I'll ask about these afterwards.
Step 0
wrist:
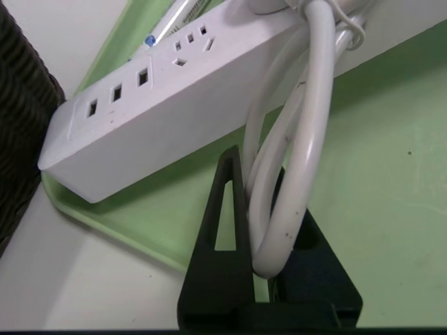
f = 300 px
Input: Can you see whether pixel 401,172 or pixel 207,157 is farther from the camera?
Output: pixel 207,157
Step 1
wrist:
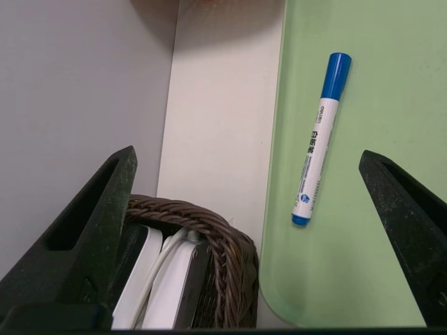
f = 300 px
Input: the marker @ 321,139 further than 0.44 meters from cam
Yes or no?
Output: no
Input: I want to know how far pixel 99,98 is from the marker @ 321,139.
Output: approximately 0.228 meters
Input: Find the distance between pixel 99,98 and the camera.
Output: approximately 0.317 meters
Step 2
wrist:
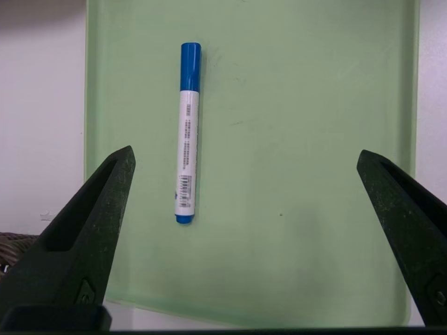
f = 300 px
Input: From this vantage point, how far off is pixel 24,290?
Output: approximately 0.063 meters
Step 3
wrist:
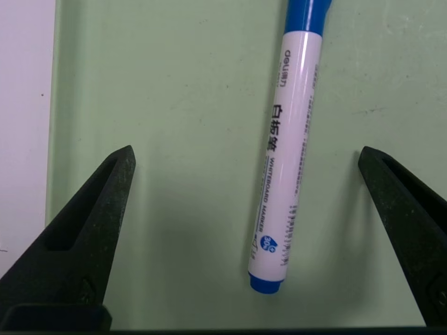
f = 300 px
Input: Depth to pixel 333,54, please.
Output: approximately 0.120 meters
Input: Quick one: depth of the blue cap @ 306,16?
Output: approximately 0.110 meters
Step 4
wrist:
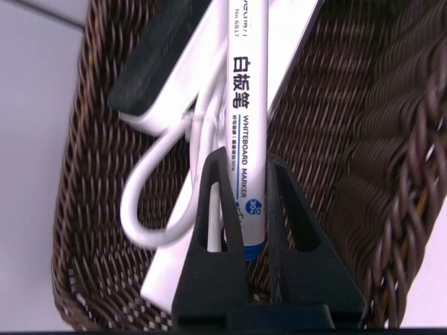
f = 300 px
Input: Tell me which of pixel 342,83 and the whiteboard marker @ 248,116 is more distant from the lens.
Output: pixel 342,83
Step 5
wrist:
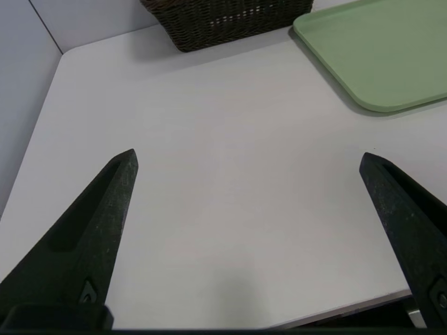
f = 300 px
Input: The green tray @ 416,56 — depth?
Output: approximately 0.380 meters
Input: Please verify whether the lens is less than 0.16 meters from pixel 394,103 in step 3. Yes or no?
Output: yes
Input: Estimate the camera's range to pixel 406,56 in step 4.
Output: approximately 0.144 meters
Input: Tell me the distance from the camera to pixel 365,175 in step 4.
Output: approximately 0.158 meters
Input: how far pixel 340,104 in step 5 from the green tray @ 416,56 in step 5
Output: approximately 0.132 meters
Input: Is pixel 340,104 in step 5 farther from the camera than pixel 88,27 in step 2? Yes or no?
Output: yes
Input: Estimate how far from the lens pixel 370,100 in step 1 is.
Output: approximately 0.237 meters
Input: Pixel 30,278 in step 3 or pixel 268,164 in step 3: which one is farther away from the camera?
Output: pixel 268,164 in step 3
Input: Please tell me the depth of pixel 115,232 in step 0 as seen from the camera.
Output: approximately 0.146 meters
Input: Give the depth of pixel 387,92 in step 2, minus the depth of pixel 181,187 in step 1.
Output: -0.154 meters
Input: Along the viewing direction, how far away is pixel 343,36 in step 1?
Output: approximately 0.256 meters
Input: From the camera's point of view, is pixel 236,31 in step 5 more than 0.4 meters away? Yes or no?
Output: yes
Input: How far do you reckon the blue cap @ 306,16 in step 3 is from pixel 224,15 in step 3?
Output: approximately 0.036 meters
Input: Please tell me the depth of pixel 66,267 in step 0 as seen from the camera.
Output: approximately 0.159 meters
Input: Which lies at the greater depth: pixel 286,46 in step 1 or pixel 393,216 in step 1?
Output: pixel 286,46 in step 1
